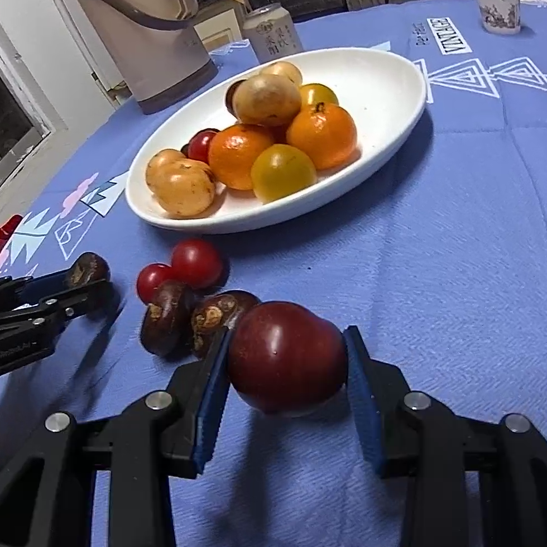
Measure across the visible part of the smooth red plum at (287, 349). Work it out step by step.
Physical size: about 3.7 cm
Opposite edges: (287, 301), (287, 412)
Size in the image = 412 - 301 = 111 px
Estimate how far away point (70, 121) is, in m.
1.244
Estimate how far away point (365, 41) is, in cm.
40.0
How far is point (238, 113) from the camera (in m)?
0.213
